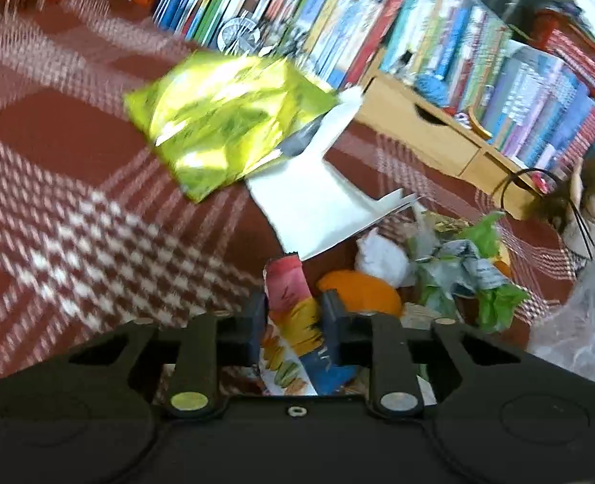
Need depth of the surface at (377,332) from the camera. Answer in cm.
approximately 9.3 centimeters
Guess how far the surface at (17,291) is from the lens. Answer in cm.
approximately 12.0 centimeters
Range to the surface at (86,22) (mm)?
approximately 328 millimeters
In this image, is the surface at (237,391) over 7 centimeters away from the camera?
yes
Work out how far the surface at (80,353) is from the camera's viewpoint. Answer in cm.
approximately 7.4 centimeters
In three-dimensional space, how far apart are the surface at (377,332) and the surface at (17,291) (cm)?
approximately 14.6 centimeters
